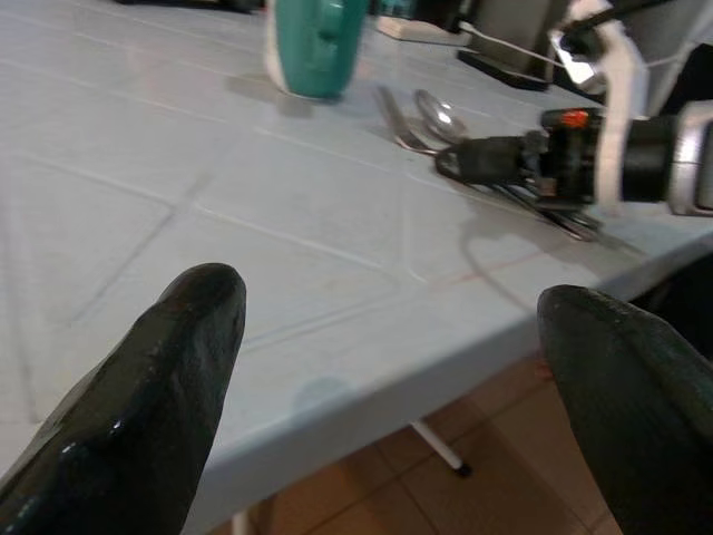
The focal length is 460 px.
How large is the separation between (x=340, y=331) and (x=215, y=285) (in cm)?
9.6

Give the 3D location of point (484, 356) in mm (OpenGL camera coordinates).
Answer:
(55, -39, -201)

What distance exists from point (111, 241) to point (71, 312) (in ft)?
0.144

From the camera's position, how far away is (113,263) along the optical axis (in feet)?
0.601

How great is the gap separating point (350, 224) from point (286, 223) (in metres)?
0.034

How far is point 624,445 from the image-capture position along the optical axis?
0.070 meters

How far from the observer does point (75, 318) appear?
158mm

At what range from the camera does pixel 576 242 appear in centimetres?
27.9

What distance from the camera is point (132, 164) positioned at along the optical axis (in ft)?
0.809

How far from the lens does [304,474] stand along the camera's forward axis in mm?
159

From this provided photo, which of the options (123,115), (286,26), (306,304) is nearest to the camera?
(306,304)

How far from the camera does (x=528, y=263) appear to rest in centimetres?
24.7

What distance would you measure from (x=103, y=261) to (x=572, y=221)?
26.7cm

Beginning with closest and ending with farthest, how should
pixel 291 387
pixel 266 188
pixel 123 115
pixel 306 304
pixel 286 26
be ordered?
1. pixel 291 387
2. pixel 306 304
3. pixel 266 188
4. pixel 123 115
5. pixel 286 26

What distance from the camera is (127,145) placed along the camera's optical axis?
0.263 m

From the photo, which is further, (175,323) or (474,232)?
(474,232)

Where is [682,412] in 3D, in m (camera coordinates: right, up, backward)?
(0.043, -0.019, -0.060)

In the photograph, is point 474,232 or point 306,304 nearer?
point 306,304

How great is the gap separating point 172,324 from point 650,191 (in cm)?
24.9

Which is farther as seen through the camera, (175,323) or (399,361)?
(399,361)

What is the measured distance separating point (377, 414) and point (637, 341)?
113mm

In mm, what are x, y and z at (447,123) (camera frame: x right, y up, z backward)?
(71, 119, -368)

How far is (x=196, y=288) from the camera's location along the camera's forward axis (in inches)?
3.31
